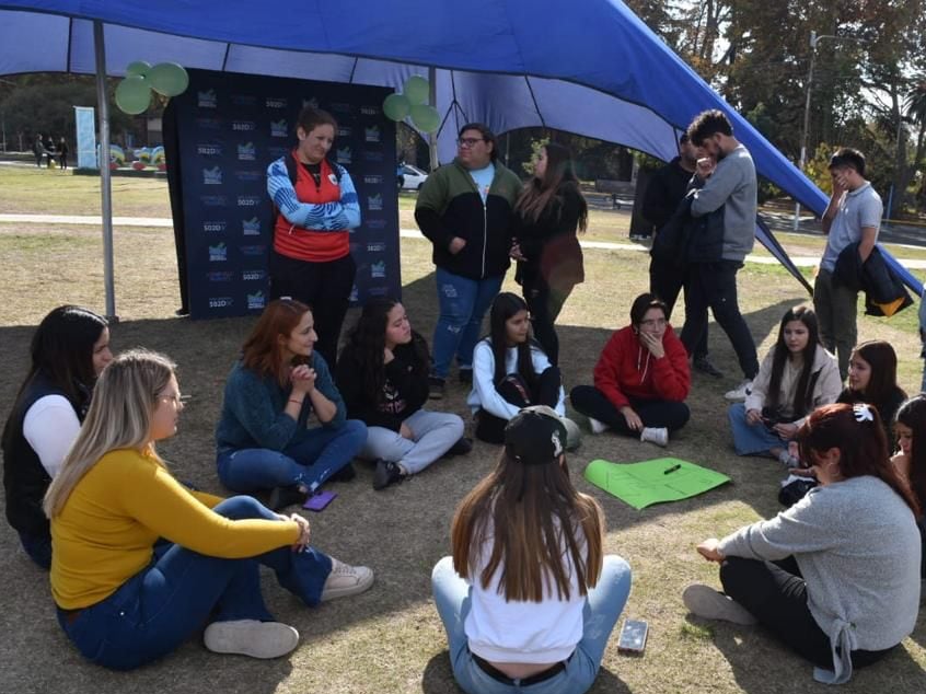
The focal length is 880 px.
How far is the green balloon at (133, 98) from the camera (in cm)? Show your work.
Endpoints: (114, 96), (152, 96)
Real span ≈ 30.9 cm
Span in pixels = 152 − 114 = 38 px
Distance from the camera = focal length × real span ÷ span in pixels = 880 × 30.9 ÷ 38 = 715.6 cm
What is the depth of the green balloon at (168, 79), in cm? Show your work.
Endpoints: (148, 79), (189, 79)
Real span ≈ 32.7 cm
Span in pixels = 189 − 148 = 41 px
Distance from the camera = focal length × real span ÷ span in pixels = 880 × 32.7 ÷ 41 = 701.9 cm
